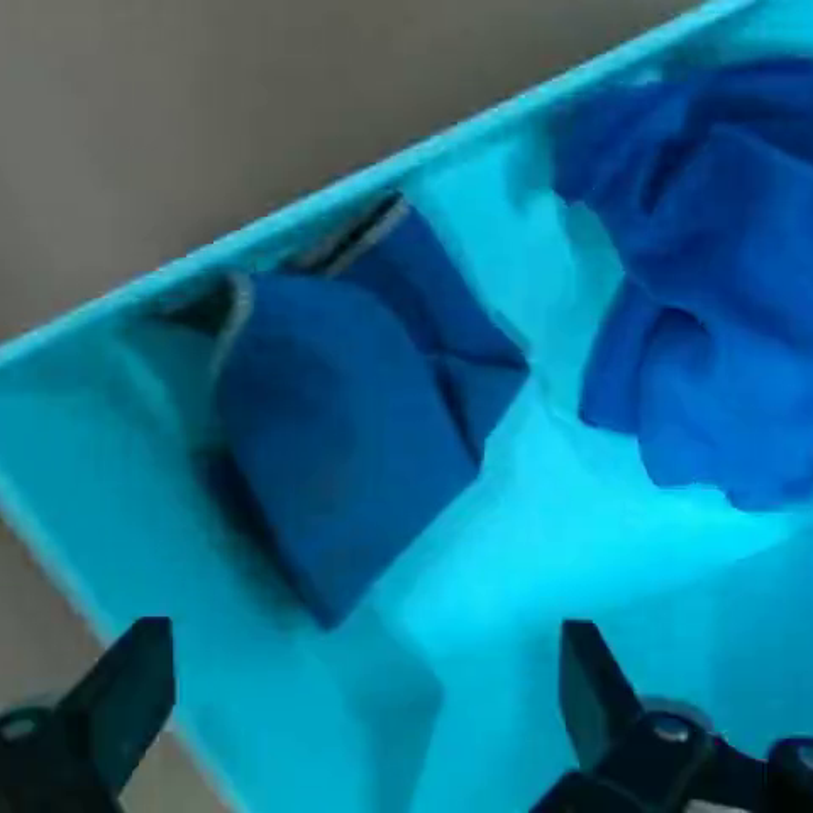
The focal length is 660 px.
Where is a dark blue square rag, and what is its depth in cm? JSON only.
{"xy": [769, 351], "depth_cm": 21.1}
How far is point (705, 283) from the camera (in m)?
0.217
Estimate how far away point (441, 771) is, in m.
0.271
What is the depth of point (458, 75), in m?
0.237
